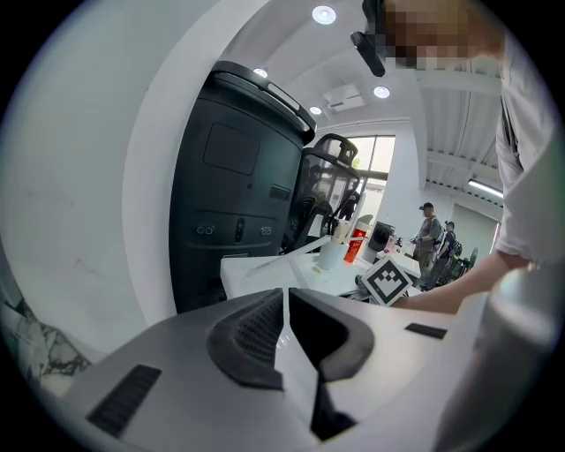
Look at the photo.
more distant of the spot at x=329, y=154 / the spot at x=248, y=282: the spot at x=329, y=154
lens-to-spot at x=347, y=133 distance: 4.723 meters
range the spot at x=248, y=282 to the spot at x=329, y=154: 0.760 meters
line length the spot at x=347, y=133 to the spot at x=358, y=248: 6.209 meters
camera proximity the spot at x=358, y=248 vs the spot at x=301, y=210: the spot at x=358, y=248
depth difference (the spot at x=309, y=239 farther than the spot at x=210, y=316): 0.838 meters
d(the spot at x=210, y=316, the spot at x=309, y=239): 0.869 meters
